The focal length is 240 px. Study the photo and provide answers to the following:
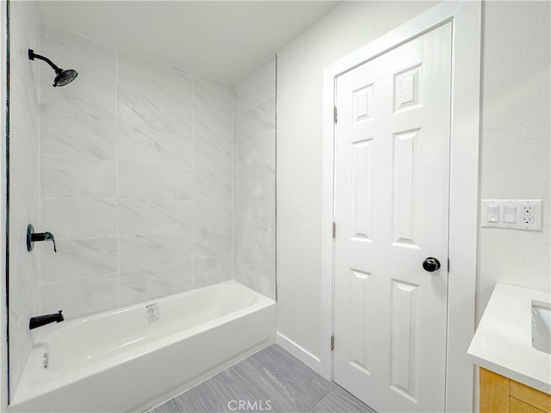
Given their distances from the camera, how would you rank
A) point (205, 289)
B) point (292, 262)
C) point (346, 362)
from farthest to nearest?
point (205, 289), point (292, 262), point (346, 362)

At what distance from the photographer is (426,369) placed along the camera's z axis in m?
1.20

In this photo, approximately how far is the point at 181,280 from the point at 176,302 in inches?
7.6

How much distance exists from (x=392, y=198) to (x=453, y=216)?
289 mm

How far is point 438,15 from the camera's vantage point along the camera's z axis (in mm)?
1124

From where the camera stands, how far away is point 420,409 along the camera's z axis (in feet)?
4.01

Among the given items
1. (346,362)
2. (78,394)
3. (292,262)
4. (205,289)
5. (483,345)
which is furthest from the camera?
(205,289)

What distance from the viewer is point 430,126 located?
3.80 feet

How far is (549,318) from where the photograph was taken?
0.80 meters

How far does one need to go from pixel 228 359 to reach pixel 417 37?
2308 millimetres

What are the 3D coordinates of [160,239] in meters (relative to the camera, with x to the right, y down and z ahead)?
(-1.03, 0.30, 2.16)

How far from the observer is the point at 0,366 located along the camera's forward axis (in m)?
0.96

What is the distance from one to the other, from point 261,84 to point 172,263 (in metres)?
1.85

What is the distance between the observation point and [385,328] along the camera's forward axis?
4.43 ft

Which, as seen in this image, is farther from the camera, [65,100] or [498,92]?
[65,100]

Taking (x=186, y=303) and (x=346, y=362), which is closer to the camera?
(x=346, y=362)

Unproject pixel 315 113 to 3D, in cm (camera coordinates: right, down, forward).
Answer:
(28, -66, 172)

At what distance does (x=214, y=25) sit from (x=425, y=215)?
1.87m

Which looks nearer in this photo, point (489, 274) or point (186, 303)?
point (489, 274)

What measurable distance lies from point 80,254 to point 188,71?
1834mm

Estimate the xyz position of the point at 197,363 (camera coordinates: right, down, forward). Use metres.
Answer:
(-0.52, 1.04, 1.60)

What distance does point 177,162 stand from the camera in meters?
2.25

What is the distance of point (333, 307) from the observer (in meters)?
1.61
